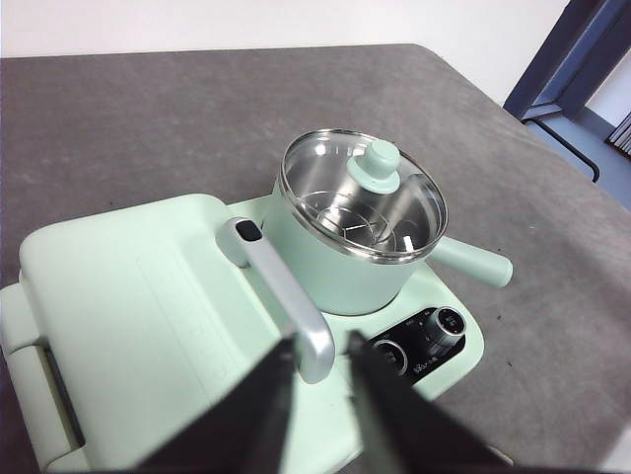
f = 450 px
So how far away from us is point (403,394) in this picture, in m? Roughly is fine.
0.09 m
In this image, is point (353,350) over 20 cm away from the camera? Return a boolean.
false
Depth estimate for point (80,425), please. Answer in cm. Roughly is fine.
27 cm
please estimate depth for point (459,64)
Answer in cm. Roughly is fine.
127 cm
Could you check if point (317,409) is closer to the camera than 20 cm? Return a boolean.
false
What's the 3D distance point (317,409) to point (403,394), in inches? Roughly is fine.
9 in
